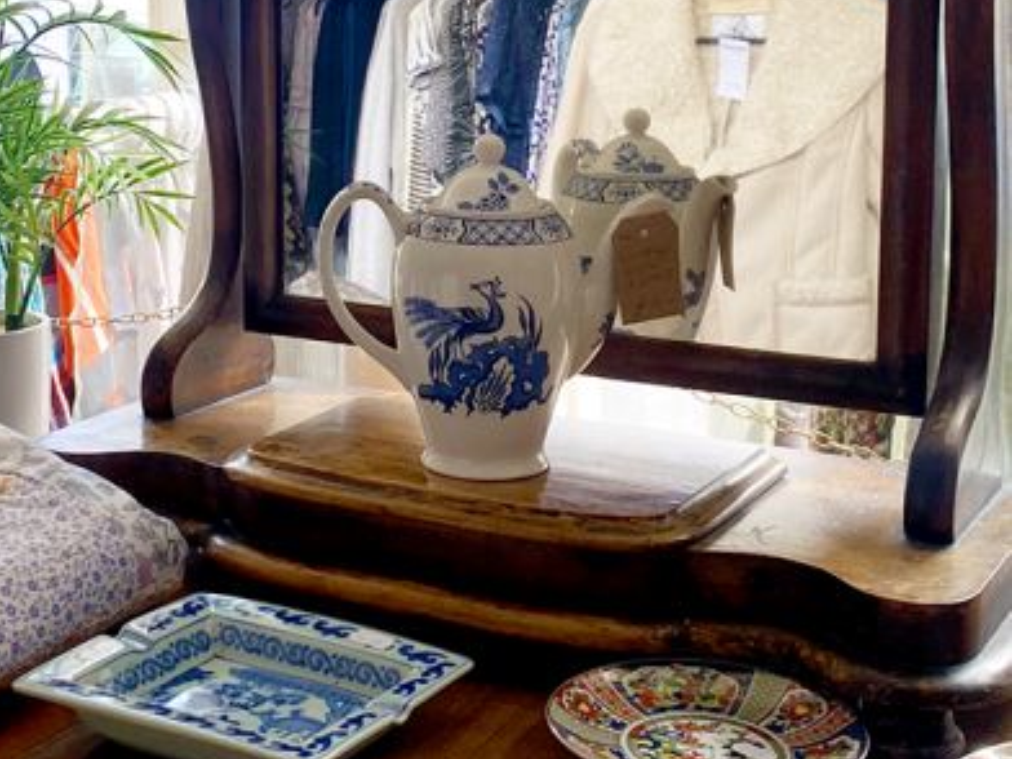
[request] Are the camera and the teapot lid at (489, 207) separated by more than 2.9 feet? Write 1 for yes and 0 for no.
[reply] 1
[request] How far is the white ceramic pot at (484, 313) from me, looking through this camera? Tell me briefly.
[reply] The white ceramic pot at (484, 313) has a depth from the camera of 6.0 feet.
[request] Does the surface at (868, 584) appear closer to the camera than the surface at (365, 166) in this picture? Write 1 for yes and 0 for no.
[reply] 1
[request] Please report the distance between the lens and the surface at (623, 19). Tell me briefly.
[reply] The surface at (623, 19) appears at a camera distance of 6.2 feet.
